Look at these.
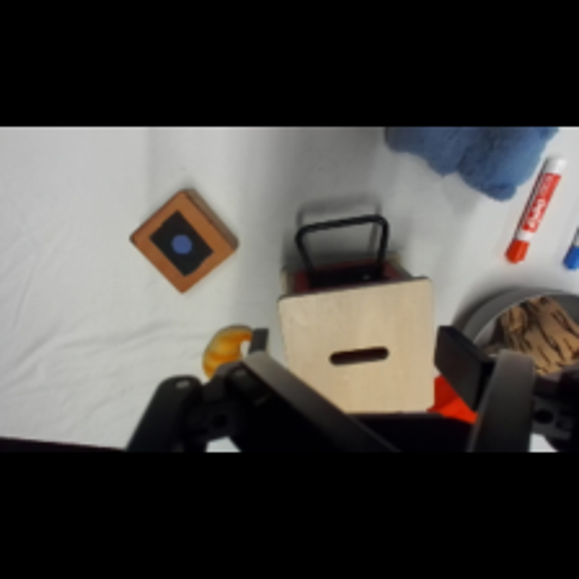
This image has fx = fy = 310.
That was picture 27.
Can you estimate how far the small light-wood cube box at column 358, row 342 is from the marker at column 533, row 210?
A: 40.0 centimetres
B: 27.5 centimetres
B
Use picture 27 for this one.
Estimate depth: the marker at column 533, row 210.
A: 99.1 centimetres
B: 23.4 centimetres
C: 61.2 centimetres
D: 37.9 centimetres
D
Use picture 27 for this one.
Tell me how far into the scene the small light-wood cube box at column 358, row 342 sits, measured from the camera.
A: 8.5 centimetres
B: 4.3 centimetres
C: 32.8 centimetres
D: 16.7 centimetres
C
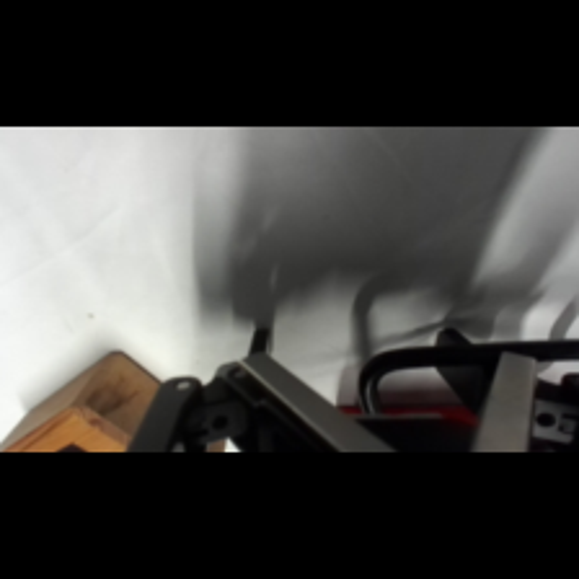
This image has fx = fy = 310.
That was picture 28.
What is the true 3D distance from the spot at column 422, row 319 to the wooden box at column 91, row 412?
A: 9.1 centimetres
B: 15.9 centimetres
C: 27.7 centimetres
B
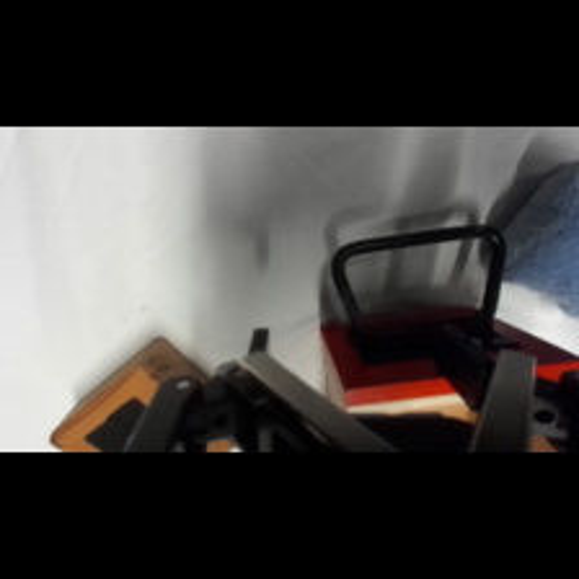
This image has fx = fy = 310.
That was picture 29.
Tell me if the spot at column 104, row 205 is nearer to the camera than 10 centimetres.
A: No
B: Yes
A
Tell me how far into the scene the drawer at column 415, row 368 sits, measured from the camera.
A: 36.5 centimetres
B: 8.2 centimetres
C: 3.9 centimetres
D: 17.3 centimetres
D
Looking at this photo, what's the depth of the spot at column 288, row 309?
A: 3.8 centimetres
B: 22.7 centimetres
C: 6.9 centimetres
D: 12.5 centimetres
B
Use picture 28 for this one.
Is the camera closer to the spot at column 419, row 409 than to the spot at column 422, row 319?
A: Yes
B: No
B
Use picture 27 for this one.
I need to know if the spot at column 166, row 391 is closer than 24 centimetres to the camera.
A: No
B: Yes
B
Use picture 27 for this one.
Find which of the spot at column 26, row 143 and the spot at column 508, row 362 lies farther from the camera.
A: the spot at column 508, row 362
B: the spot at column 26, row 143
B
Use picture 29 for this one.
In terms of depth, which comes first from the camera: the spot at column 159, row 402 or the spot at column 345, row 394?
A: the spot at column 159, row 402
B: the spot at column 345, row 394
A
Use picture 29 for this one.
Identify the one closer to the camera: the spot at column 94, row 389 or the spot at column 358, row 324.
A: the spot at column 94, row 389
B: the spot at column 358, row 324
B
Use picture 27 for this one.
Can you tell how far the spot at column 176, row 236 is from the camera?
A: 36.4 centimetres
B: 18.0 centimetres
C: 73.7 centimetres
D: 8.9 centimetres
A
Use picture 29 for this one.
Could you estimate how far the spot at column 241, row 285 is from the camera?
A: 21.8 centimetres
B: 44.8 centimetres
A
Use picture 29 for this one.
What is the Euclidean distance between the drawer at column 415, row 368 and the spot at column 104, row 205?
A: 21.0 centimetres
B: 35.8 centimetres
A
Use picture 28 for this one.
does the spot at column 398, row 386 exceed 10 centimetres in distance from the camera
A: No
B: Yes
B
